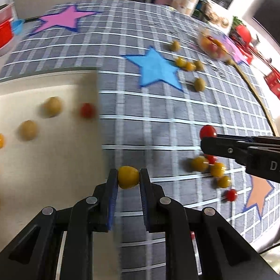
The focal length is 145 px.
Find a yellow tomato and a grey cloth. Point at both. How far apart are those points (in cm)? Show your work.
Yellow tomato: at (127, 177), depth ≈ 11.6 cm
Grey cloth: at (150, 121), depth ≈ 20.8 cm
Difference across the image ≈ 6.4 cm
Depth difference = 20.8 − 11.6 = 9.2 cm
Straight-line distance = √(difference across the image² + depth difference²) = √(6.4² + 9.2²) = 11.2 cm
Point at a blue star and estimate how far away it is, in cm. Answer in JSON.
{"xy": [157, 69], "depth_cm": 24.9}
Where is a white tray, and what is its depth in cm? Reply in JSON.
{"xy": [52, 153], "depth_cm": 16.5}
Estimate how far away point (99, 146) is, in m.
0.180
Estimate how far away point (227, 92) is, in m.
0.270
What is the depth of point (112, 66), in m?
0.235
